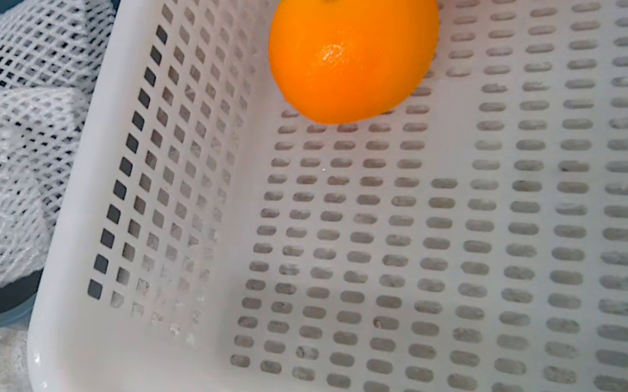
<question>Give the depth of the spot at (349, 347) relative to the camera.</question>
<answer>The camera is 25.5 cm from the spot at (349, 347).</answer>
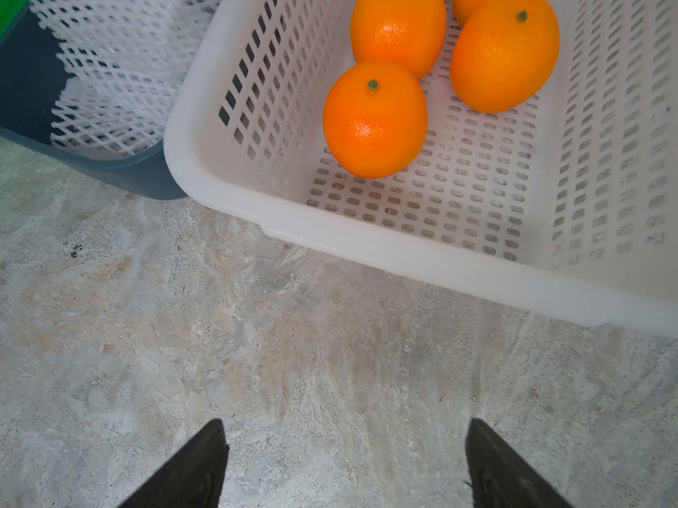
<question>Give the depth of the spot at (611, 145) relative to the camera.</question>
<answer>The camera is 18.9 cm from the spot at (611, 145).</answer>
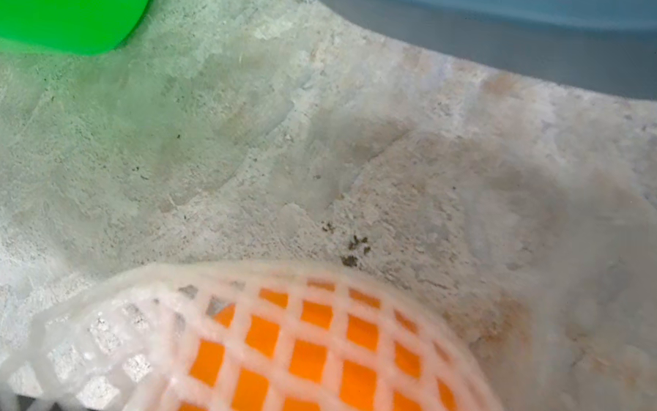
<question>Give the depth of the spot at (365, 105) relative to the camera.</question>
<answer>The camera is 15.7 cm from the spot at (365, 105).</answer>
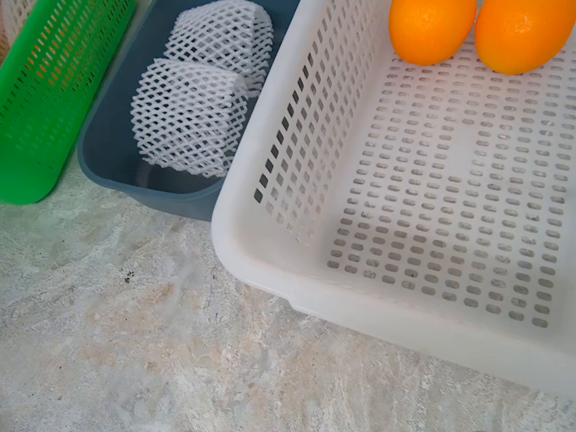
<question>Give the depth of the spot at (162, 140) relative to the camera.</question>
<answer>The camera is 33.6 cm from the spot at (162, 140).</answer>
